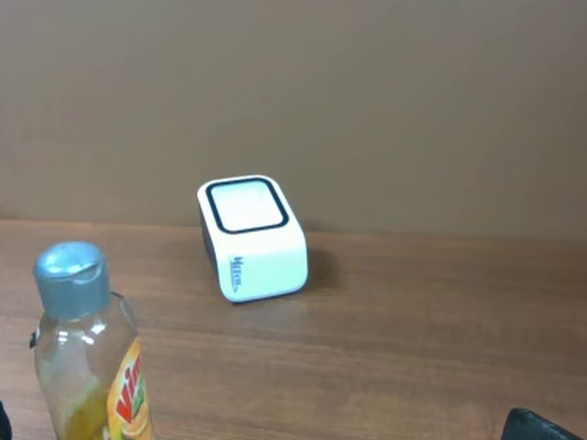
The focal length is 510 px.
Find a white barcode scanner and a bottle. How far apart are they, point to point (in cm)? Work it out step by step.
White barcode scanner: at (254, 237), depth ≈ 48.3 cm
Bottle: at (88, 351), depth ≈ 22.6 cm
Offset in the image plane ≈ 9.2 cm
Depth offset = 48.3 - 22.6 = 25.7 cm
Total distance = √(offset in the image plane² + depth offset²) = √(9.2² + 25.7²) = 27.3 cm
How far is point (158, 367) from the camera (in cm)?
41.2
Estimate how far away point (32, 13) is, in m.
0.585
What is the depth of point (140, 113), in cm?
61.4
